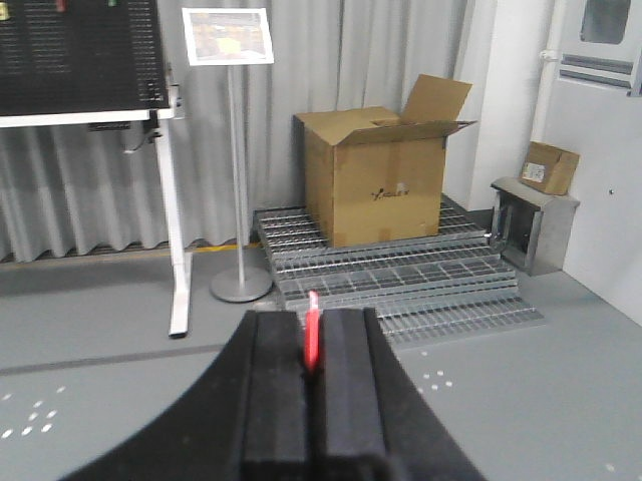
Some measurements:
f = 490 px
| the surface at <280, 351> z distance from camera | 10 centimeters |
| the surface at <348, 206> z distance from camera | 197 centimeters |
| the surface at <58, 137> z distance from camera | 213 centimeters |
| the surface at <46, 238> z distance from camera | 232 centimeters |
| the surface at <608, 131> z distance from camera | 198 centimeters |
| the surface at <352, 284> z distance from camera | 192 centimeters |
